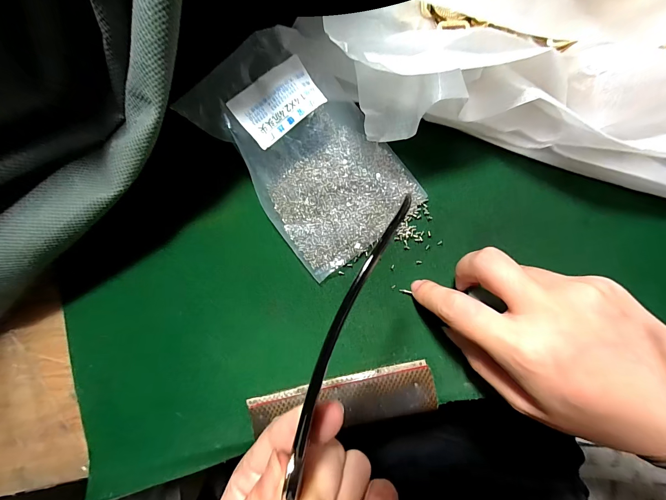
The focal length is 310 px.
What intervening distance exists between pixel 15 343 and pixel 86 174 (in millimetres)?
130

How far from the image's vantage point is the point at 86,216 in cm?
16.5

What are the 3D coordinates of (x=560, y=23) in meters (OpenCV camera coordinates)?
(0.113, -0.112, 0.152)

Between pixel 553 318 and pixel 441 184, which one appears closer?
pixel 553 318

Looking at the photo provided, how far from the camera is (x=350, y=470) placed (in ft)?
0.465

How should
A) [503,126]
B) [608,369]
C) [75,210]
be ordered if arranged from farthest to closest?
[503,126], [75,210], [608,369]

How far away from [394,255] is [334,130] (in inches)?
3.59

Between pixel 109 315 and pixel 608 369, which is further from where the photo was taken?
pixel 109 315

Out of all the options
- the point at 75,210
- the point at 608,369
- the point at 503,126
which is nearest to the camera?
the point at 608,369

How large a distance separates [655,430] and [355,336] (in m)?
0.142

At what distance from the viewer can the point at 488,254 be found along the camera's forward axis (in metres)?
0.157

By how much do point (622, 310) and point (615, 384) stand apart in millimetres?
34

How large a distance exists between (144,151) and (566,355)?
21.9 cm

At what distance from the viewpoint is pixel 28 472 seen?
20.2 cm

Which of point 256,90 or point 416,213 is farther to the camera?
point 416,213

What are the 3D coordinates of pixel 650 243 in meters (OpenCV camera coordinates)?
(0.217, -0.004, 0.207)

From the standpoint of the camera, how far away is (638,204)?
0.670ft

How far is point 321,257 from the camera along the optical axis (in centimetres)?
20.0

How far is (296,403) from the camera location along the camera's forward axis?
0.198 m

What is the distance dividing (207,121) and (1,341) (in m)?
0.195

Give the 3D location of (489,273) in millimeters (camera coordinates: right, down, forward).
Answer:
(79, 12, 154)

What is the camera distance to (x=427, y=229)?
0.203m

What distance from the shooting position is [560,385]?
13.3cm
